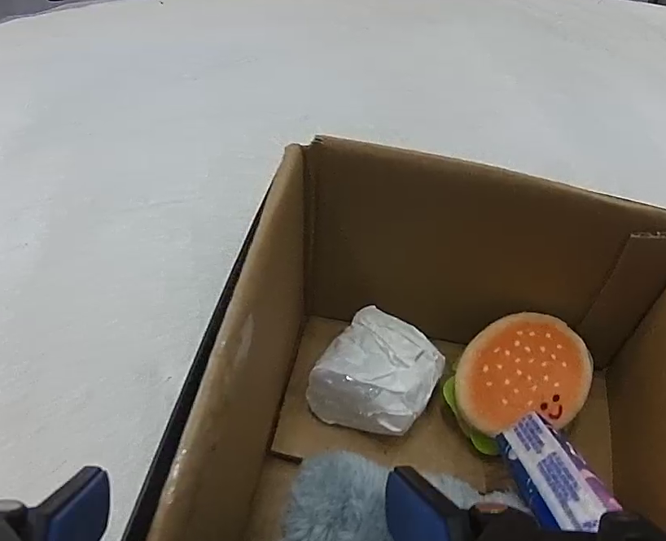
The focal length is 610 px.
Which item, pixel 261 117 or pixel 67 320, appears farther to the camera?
pixel 261 117

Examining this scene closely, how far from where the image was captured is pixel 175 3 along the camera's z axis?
1.732ft

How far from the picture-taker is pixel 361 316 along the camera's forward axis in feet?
0.759

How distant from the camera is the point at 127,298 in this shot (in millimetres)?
289

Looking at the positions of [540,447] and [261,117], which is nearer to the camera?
[540,447]

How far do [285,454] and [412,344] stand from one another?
0.205 ft

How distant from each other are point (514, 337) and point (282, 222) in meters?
0.099

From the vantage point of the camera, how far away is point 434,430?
22.8cm

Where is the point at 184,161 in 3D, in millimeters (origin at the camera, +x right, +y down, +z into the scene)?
(-90, -68, 361)

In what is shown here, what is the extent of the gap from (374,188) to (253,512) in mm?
125

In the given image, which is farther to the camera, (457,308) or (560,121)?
(560,121)

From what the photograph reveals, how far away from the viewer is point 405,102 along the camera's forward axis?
1.331ft

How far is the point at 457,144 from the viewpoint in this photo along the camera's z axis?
1.227 feet

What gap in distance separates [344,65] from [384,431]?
1.009 ft

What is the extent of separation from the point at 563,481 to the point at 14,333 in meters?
0.257

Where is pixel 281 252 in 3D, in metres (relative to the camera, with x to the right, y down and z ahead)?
(-0.016, -0.006, 0.188)

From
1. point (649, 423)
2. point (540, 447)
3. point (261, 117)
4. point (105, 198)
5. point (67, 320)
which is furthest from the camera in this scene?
point (261, 117)

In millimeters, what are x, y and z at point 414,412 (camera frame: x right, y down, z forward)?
(30, 51, 214)

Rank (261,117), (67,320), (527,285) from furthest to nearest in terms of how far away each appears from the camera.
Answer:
(261,117)
(67,320)
(527,285)

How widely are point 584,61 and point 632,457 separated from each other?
0.363 meters

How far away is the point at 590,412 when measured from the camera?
0.773ft

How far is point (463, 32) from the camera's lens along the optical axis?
479 mm

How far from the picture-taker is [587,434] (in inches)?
8.95
